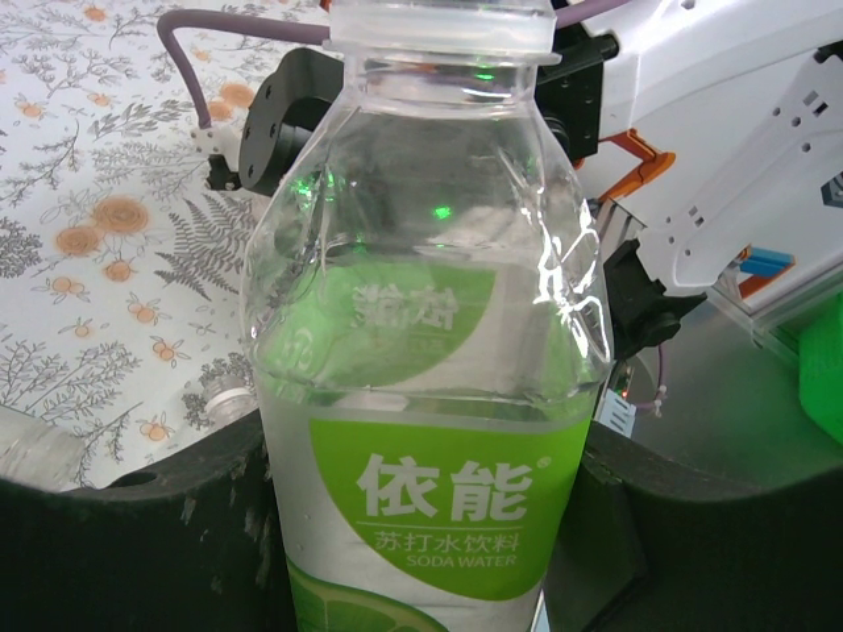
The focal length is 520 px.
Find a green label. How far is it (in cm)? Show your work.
Position in the image: (461, 507)
Endpoints: (339, 508), (562, 511)
Size in the image = √((562 − 339)² + (511 − 508)²) = 223 px
Actual size ≈ 3.6 cm
Distance = focal length × actual size / size in the image = 520 × 3.6 / 223 = 8.4 cm
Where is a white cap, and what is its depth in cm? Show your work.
Position in the image: (464, 26)
Endpoints: (331, 28), (553, 28)
Size in the image = 553 − 331 = 222 px
Actual size ≈ 3.2 cm
Distance = focal length × actual size / size in the image = 520 × 3.2 / 222 = 7.5 cm
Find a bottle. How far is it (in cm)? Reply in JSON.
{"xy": [423, 302], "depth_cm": 6.8}
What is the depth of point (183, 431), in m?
0.360
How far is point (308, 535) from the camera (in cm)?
8.4
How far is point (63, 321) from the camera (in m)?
0.365
